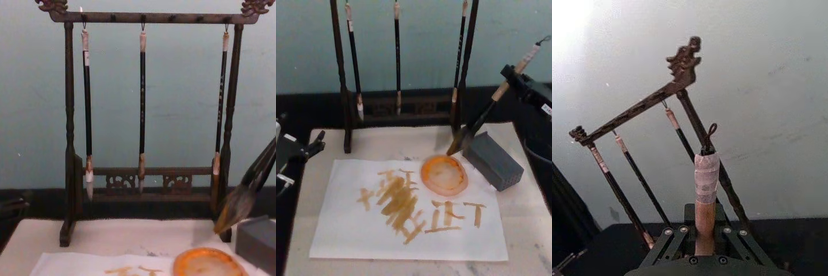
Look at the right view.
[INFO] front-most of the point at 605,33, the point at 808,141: the point at 808,141
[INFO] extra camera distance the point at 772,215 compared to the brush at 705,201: 36 cm
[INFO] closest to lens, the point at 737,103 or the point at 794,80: the point at 794,80
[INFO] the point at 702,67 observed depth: 42 cm
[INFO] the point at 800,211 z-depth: 45 cm
